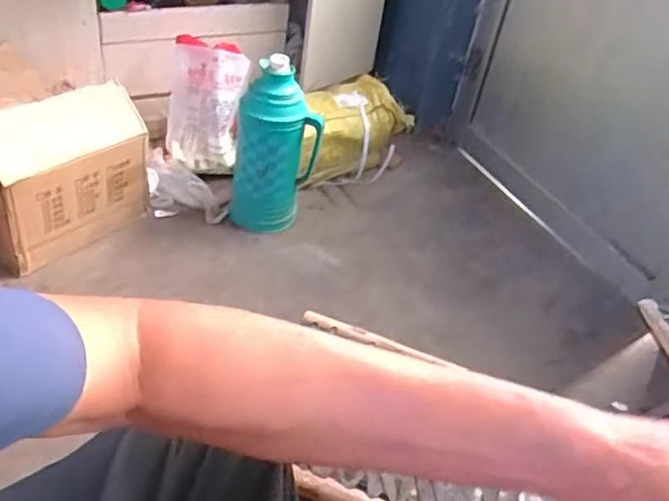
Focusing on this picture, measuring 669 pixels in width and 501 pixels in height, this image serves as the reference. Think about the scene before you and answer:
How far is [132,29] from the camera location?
1341 mm

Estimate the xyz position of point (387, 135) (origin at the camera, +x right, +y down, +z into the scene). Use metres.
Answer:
(0.127, -0.285, 1.577)

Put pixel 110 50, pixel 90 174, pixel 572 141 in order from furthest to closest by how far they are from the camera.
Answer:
pixel 572 141, pixel 110 50, pixel 90 174

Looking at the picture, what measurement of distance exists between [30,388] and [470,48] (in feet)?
5.299

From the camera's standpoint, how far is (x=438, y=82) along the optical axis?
176.8 centimetres

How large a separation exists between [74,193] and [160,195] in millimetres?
265

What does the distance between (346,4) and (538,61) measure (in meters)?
0.509

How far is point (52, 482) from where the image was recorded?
1.443 ft

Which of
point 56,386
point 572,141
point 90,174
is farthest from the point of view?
point 572,141

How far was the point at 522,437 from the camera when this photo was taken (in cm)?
29.7

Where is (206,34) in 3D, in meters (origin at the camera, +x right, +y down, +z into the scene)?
(-0.297, -0.500, 1.432)

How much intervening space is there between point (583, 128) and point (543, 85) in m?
0.159

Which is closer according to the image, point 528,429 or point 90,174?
point 528,429

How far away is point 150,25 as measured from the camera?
1.344m

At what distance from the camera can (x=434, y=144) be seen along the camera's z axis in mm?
1747

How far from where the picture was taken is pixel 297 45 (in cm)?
152.1

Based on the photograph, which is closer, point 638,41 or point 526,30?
point 638,41

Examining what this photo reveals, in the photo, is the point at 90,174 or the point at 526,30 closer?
the point at 90,174

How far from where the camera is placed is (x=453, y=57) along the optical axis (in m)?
1.706

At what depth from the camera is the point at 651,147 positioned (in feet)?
4.418

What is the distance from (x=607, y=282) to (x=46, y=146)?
1.155 m

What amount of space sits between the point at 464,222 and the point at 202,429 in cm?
129.2

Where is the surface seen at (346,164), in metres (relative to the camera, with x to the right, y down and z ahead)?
(0.025, -0.213, 1.554)
